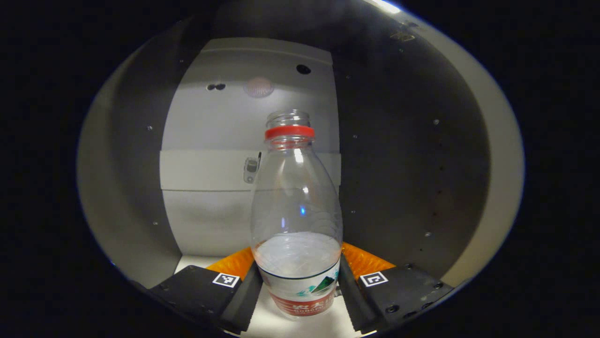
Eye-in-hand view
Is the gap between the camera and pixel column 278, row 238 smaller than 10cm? Yes.
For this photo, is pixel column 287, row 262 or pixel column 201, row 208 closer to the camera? Pixel column 287, row 262.
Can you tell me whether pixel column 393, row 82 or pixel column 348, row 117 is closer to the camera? Pixel column 393, row 82.
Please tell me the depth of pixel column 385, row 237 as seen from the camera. 18.7cm.
